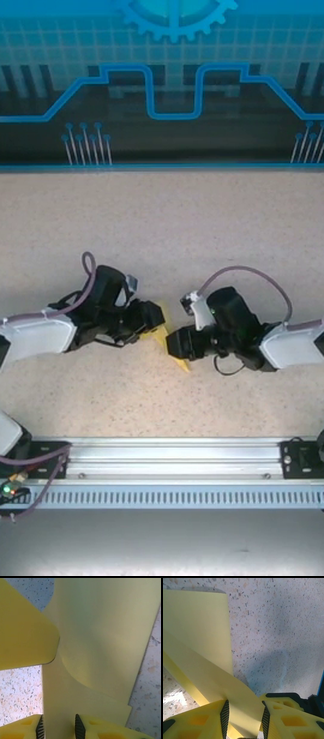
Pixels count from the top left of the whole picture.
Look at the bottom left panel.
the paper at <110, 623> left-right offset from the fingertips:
right 37 mm
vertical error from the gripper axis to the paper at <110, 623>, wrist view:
up 46 mm
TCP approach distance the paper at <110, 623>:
48 mm
